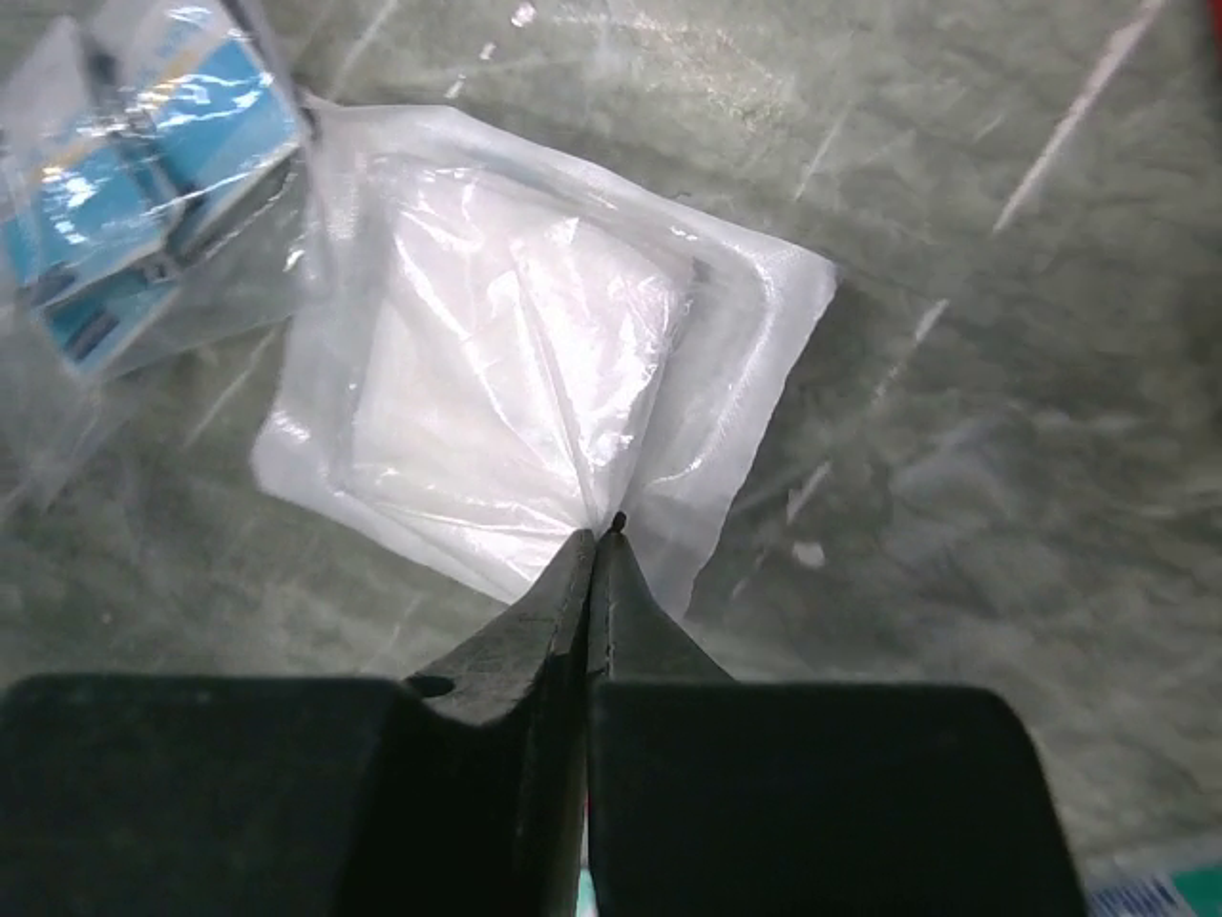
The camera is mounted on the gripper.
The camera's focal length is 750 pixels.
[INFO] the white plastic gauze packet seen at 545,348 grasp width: 10 cm
